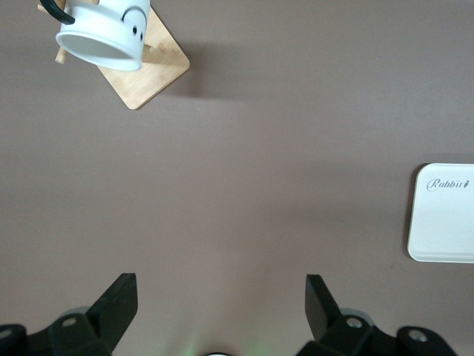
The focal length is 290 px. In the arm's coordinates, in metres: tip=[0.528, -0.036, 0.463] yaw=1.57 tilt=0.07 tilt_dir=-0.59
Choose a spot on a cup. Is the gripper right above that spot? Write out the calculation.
Cup: pixel (104, 33)
Spot straight below the gripper: (242, 178)
Gap right in the image ≈ -0.141 m
Gap up in the image ≈ 0.204 m
Image right, in the arm's axes = (cos(yaw), sin(yaw)) = (cos(1.57), sin(1.57)) = (0.001, 1.000)
Image up, in the arm's axes = (-sin(yaw), cos(yaw)) = (-1.000, 0.001)
Move = gap right · image right + gap up · image up = -0.141 · (0.001, 1.000) + 0.204 · (-1.000, 0.001) = (-0.204, -0.141) m
Target = tip + move = (0.528, -0.036) + (-0.204, -0.141) = (0.324, -0.177) m
Length of the move = √((-0.204)² + (-0.141)²) = 0.248 m
Lined up (within 0.02 m)? 0.248 ≥ 0.02, so no
